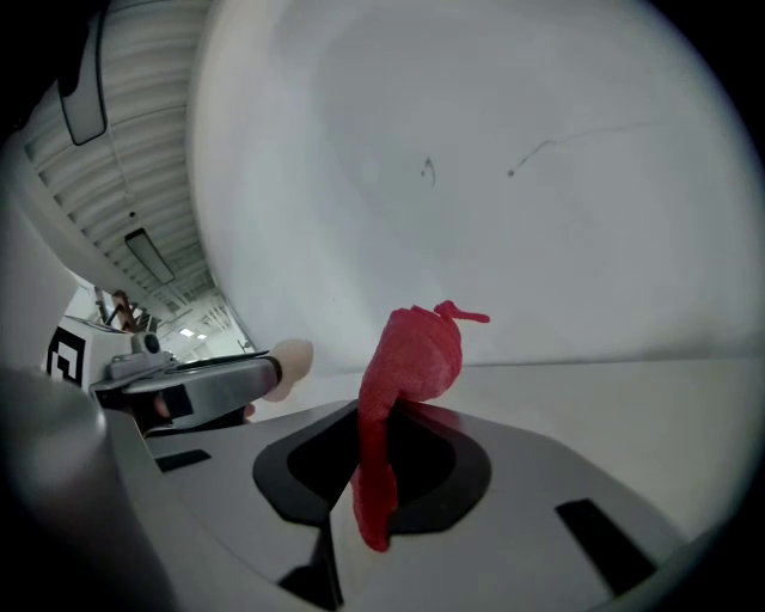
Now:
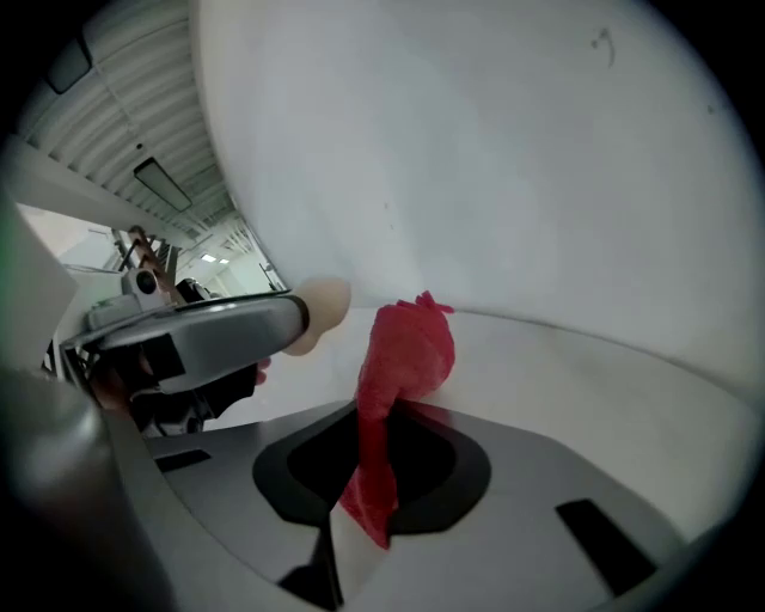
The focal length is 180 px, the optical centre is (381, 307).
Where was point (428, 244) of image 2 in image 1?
[371, 322]
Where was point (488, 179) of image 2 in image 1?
[392, 277]
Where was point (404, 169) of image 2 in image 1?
[345, 273]
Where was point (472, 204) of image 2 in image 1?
[388, 293]
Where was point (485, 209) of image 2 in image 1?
[396, 295]
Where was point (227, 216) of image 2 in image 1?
[207, 293]
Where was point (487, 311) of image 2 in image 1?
hidden
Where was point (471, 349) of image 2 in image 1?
hidden
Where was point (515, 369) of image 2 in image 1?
[441, 402]
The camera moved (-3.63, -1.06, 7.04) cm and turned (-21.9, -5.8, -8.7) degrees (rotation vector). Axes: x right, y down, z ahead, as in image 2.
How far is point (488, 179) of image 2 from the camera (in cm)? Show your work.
In image 1: (392, 277)
Lens distortion: too large to triangulate
Depth by eye ≈ 10.6 cm
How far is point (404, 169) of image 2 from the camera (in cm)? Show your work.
In image 1: (345, 273)
Lens distortion: too large to triangulate
Depth by eye ≈ 15.3 cm
